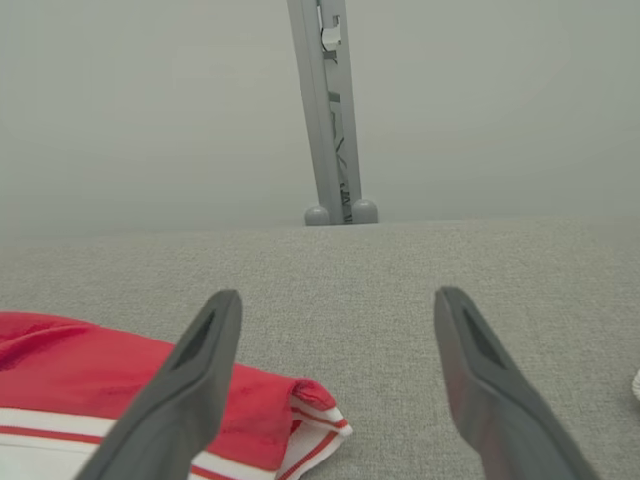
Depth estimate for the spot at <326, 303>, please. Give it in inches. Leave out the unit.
13.0
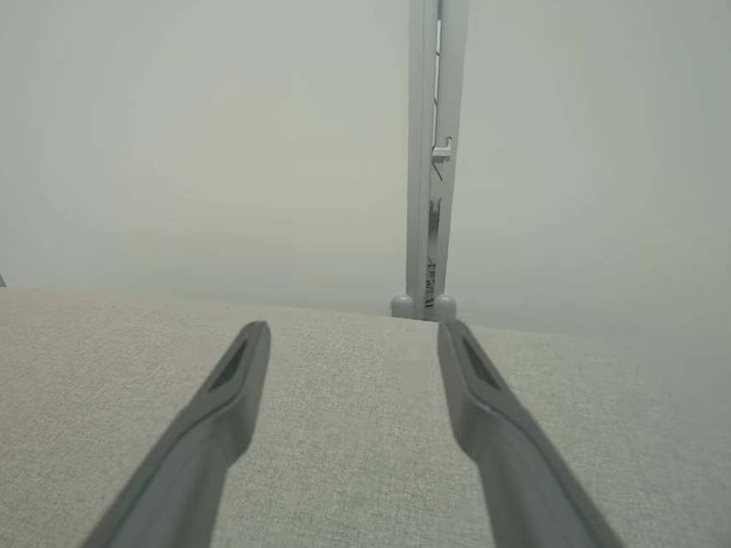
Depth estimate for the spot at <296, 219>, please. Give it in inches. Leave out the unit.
28.3
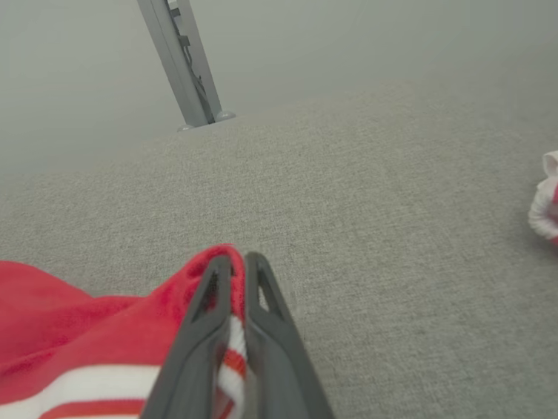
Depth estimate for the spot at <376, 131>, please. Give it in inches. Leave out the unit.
10.1
